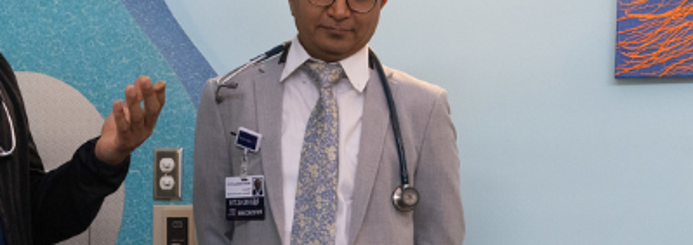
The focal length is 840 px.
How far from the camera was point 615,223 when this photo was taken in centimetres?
241

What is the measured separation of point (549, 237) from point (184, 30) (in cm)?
127

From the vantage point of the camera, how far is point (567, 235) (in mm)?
2433

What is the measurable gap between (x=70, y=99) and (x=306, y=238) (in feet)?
3.74

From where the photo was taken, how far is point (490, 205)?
2465mm

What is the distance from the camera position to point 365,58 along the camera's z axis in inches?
78.0

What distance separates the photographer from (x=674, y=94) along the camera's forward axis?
2379 mm

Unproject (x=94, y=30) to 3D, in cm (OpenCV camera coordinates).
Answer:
(-78, -28, 263)

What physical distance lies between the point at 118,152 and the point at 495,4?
3.98ft

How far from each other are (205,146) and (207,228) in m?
0.19

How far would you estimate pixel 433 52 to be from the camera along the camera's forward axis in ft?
8.27

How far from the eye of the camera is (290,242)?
6.04 feet

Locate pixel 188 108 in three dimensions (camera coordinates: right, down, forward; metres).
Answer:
(-0.48, -0.04, 2.59)

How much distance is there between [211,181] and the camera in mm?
1988

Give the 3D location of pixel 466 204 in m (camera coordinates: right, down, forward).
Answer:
(0.35, 0.24, 2.48)

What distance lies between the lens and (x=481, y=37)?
2.49m

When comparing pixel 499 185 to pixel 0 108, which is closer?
pixel 0 108

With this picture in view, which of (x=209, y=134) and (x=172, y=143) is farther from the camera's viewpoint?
(x=172, y=143)

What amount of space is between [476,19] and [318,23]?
759 millimetres

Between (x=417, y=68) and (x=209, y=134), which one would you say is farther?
(x=417, y=68)

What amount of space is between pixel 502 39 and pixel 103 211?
4.29 feet
